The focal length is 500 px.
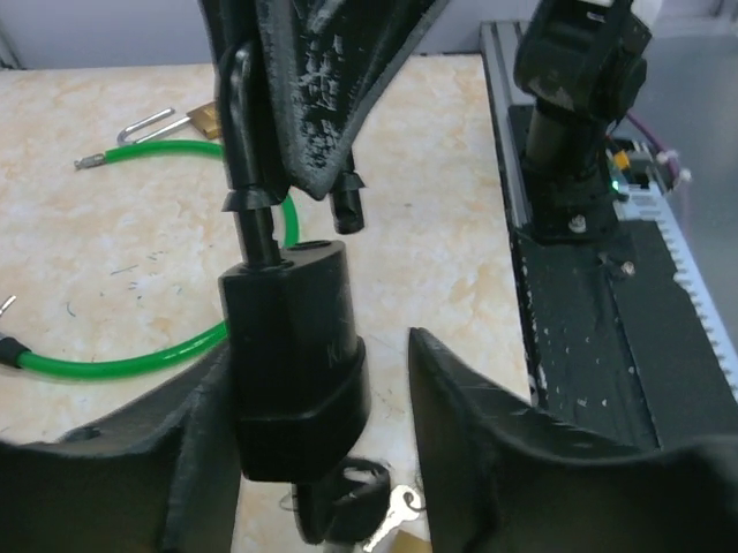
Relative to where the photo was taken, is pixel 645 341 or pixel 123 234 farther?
pixel 123 234

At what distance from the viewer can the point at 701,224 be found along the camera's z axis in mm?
429

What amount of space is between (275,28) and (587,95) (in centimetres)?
32.7

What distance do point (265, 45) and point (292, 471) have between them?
0.304ft

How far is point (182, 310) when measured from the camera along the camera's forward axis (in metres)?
0.394

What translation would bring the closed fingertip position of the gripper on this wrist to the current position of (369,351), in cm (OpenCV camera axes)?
(1.1, 3.6, 21.5)

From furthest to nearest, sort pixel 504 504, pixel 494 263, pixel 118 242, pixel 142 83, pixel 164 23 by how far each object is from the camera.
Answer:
1. pixel 164 23
2. pixel 142 83
3. pixel 118 242
4. pixel 494 263
5. pixel 504 504

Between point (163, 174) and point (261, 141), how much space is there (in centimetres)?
45.2

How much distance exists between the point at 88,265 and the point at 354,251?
240 mm

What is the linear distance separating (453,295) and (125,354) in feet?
0.845

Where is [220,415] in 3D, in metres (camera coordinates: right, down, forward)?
(-0.029, 0.027, 0.097)

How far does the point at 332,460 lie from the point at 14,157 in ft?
2.029

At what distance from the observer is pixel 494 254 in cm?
42.0

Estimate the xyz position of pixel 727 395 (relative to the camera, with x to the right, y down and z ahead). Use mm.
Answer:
(225, 75, 329)

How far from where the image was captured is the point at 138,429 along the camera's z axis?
7.3cm

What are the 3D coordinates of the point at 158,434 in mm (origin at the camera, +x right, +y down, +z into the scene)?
(-30, 23, 70)

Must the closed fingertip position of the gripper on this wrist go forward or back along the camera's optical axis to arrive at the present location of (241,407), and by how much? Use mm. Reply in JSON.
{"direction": "back", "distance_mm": 39}

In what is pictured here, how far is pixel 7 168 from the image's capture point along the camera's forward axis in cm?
53.0

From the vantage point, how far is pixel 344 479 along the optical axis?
125mm

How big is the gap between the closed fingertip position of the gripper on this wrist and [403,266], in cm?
27.0

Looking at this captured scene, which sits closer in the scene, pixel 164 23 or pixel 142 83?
pixel 142 83

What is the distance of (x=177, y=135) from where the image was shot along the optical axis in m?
0.555

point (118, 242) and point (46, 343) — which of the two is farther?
point (118, 242)

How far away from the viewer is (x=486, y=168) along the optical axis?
49.2 centimetres

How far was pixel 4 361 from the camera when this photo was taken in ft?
1.152

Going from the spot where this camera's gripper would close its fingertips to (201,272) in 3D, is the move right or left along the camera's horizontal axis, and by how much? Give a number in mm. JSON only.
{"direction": "left", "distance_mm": 133}

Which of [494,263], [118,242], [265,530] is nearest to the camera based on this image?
[265,530]
